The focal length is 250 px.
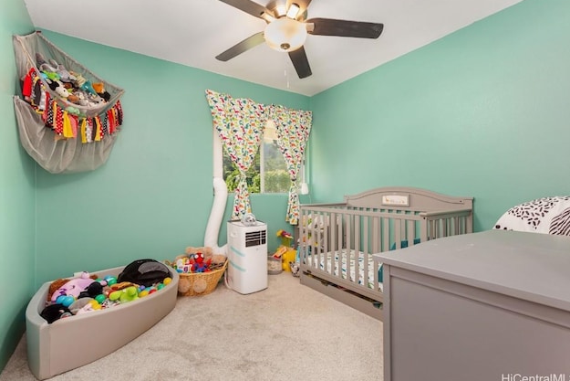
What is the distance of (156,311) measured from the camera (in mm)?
1890

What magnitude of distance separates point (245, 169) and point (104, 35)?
1.86 meters

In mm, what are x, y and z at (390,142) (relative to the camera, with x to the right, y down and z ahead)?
(1174, -527, 2788)

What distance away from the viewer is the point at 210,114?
3.00 m

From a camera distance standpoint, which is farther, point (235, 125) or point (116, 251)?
point (235, 125)

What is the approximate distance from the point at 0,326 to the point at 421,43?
375cm

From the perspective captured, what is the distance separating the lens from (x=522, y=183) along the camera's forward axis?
74.2 inches

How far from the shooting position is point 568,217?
1400 mm

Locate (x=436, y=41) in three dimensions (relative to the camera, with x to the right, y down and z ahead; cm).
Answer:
(142, -140, 235)

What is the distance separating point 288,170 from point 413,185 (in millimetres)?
1656

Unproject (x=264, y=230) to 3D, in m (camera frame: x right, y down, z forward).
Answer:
(-0.21, 0.42, 2.63)

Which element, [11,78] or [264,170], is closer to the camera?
[11,78]

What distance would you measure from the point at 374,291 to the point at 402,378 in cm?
136

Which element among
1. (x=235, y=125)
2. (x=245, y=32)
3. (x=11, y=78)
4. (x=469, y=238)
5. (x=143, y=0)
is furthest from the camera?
(x=235, y=125)

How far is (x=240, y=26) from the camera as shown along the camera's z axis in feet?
6.98

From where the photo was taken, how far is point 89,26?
6.95ft

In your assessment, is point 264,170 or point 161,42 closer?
point 161,42

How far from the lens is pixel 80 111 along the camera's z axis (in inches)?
76.3

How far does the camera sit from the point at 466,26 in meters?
2.14

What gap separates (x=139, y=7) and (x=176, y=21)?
0.27 m

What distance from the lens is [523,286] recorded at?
56cm

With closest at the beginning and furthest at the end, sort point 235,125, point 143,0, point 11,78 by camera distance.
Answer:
point 11,78, point 143,0, point 235,125

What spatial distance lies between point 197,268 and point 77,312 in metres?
1.06
